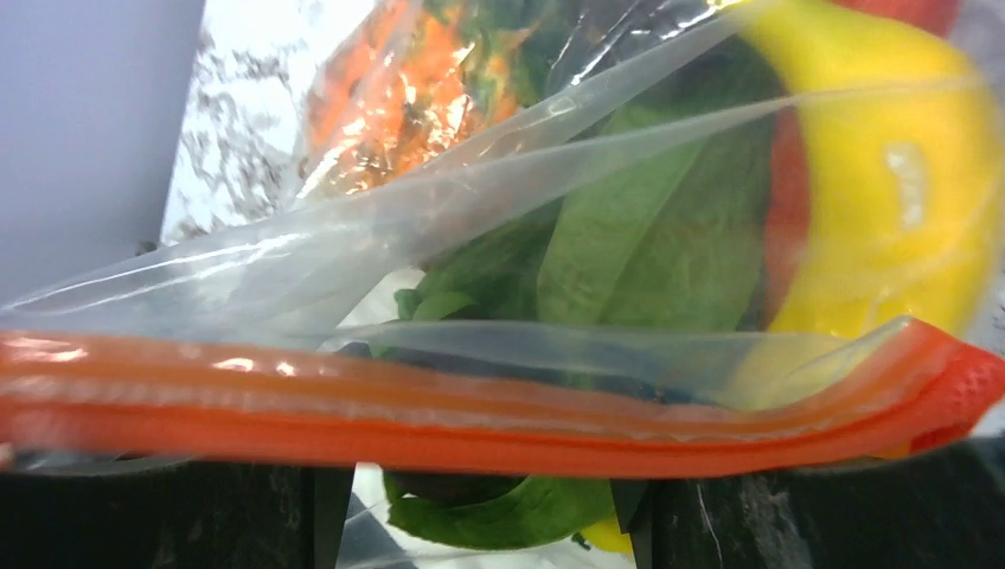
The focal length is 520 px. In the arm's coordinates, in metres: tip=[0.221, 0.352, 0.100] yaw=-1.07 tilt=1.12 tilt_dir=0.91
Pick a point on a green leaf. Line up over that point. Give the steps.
Green leaf: pixel (552, 506)
Spot straight below the gripper: (614, 345)
Error right in the image ≈ 0.010 m (measured in the arm's xy plane; from this camera angle, the point appears left of the landing spot)
Error up in the image ≈ -0.048 m
Image right, in the arm's axes = (cos(yaw), sin(yaw)) = (cos(-1.07), sin(-1.07)) = (0.480, -0.877)
Image up, in the arm's axes = (-sin(yaw), cos(yaw)) = (0.877, 0.480)
Move = error right × image right + error up × image up = 0.010 × (0.480, -0.877) + (-0.048) × (0.877, 0.480) = (-0.037, -0.032) m
New position = tip + move = (0.221, 0.352) + (-0.037, -0.032) = (0.184, 0.320) m
Length of the move = √((-0.037)² + (-0.032)²) = 0.049 m
Lined up to begin with (within 0.02 m)? 0.049 ≥ 0.02, so no
